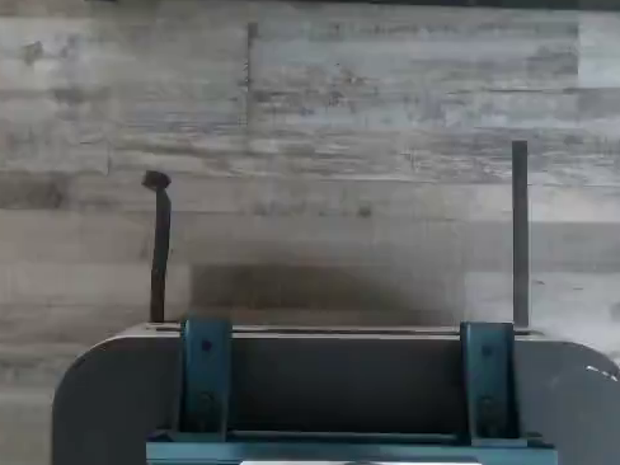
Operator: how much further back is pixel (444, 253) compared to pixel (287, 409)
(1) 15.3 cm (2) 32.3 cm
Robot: (2) 32.3 cm
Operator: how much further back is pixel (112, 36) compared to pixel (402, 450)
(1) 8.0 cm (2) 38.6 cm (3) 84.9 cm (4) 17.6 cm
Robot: (2) 38.6 cm
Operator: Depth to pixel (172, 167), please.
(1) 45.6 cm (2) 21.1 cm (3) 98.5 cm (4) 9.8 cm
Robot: (3) 98.5 cm
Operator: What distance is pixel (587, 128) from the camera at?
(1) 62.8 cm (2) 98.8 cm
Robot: (2) 98.8 cm
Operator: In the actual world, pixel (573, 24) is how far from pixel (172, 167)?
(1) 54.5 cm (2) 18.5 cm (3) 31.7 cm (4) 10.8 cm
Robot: (1) 54.5 cm
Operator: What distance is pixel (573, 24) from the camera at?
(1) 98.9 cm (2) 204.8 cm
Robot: (1) 98.9 cm
